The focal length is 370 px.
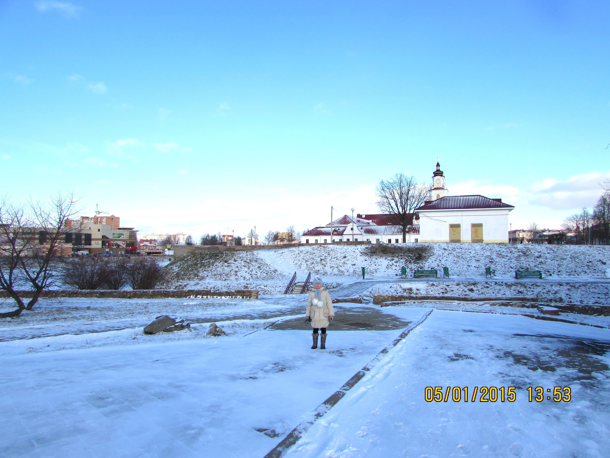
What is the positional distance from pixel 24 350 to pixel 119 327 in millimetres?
3192

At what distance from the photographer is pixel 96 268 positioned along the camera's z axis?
2602 cm

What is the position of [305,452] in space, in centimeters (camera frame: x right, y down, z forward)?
(1, 214, 349)

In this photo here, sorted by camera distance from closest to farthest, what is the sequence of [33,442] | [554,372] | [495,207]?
[33,442], [554,372], [495,207]

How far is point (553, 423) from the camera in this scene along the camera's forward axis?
4.16m

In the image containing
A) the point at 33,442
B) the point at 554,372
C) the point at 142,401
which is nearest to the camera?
the point at 33,442

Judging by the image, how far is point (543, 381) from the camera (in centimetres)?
553

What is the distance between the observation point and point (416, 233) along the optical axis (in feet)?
233

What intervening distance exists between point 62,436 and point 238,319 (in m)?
8.71

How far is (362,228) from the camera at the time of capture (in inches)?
2906

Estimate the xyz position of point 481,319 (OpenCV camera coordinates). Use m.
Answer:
(6.16, 3.14, 12.72)

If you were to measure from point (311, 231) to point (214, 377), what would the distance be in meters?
69.2

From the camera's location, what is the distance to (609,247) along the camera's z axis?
33400mm

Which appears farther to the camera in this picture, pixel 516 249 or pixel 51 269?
pixel 516 249

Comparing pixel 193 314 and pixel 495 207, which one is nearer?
pixel 193 314

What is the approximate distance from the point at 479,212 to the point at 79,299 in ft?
136

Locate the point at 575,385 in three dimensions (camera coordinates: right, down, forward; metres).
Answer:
(3.97, 2.30, 5.37)

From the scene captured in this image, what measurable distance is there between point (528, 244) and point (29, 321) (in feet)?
134

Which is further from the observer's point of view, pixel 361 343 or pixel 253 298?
pixel 253 298

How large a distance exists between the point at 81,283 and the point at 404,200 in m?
41.8

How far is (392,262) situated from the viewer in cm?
3675

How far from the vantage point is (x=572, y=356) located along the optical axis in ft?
23.1

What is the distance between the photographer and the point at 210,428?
3.93 meters
